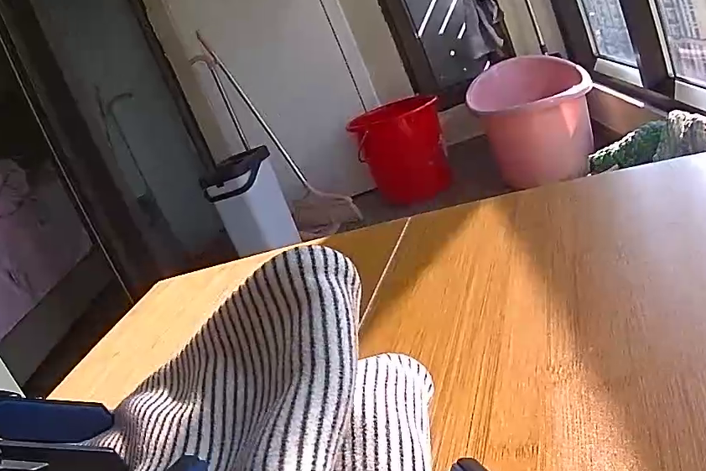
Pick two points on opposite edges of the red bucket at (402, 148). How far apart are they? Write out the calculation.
Real span ≈ 28.3 cm
Edge pixels: (368, 167), (443, 138)
Span in pixels = √((443 - 368)² + (167 - 138)²) = 80 px
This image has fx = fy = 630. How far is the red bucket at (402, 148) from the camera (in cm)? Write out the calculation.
Distance = focal length · real span / span in pixels = 630 · 28.3 / 80 = 222.9 cm
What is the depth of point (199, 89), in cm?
227.4
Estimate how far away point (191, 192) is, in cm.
236.2
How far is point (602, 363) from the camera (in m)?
0.253
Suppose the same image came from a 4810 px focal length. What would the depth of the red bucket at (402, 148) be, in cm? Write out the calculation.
Distance = focal length · real span / span in pixels = 4810 · 28.3 / 80 = 1701.5 cm
